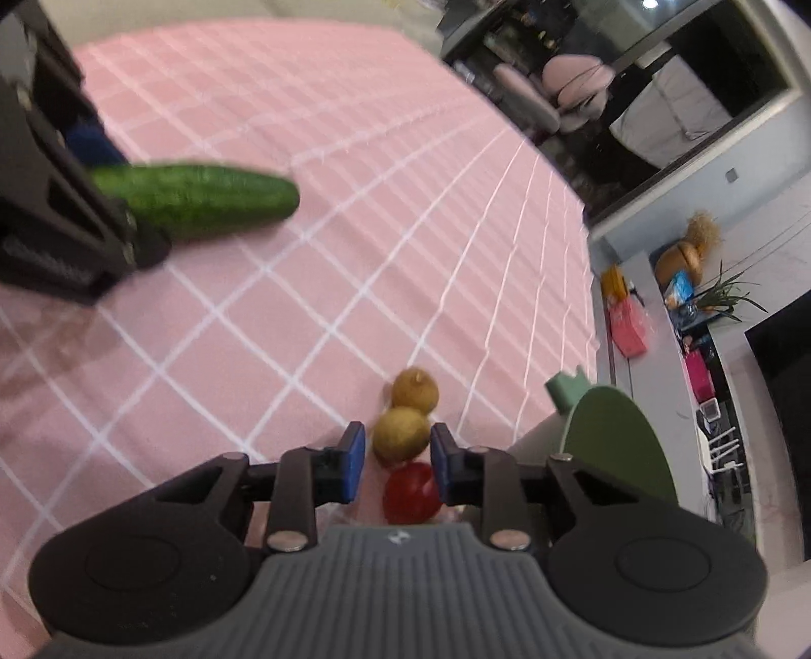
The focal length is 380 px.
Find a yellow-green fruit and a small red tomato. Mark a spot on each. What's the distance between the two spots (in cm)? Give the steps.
Yellow-green fruit: at (415, 390), depth ≈ 19.0 cm
Small red tomato: at (409, 495), depth ≈ 15.9 cm
Offset across the image ≈ 4.4 cm
Depth offset = 19.0 − 15.9 = 3.1 cm
Straight-line distance = √(offset across the image² + depth offset²) = √(4.4² + 3.1²) = 5.4 cm
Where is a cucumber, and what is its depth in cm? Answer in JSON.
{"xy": [195, 202], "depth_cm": 14.0}
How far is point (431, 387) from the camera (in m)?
0.194
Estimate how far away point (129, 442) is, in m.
0.113
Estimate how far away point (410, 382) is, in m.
0.192
